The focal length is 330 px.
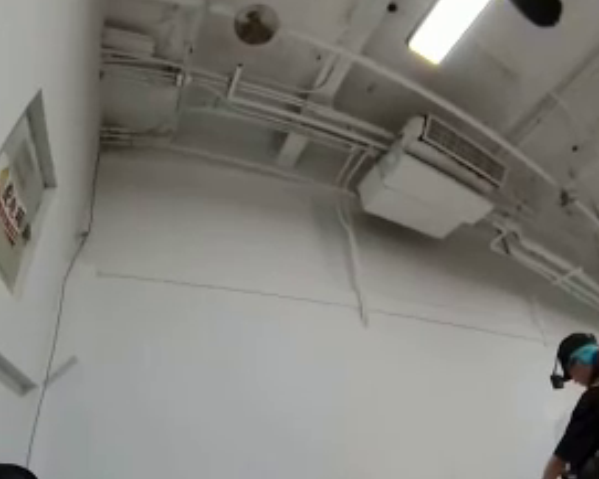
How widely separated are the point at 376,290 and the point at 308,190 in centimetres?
88.6

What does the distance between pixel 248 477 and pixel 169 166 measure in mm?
1894

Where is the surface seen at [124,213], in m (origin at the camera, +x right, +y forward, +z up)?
(-0.976, 1.774, 0.191)

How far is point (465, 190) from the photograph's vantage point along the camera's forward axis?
234.8 cm

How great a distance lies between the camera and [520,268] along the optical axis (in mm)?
3715

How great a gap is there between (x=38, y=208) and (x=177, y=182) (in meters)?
1.04

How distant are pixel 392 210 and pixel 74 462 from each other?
244.4cm

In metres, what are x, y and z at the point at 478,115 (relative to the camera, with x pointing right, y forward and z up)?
(1.362, 2.526, 0.993)

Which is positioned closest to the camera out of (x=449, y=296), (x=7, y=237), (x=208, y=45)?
(x=7, y=237)

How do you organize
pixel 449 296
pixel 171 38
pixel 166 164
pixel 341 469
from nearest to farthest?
pixel 341 469 < pixel 171 38 < pixel 166 164 < pixel 449 296

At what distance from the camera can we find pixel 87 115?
1480 millimetres

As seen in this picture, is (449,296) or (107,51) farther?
(449,296)

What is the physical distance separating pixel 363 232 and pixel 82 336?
2.04m

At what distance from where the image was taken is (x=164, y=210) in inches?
74.87

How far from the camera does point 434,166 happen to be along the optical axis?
88.00 inches

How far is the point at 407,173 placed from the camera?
2218 mm

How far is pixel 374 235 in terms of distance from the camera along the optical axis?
104.52 inches

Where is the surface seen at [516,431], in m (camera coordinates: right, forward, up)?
(1.764, 2.122, -1.362)

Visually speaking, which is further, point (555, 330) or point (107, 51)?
point (555, 330)

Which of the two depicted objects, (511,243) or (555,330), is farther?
(555,330)

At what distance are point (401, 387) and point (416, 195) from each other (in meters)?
1.30

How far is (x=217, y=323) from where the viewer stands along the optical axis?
1.62 meters

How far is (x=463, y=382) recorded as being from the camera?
2150 millimetres
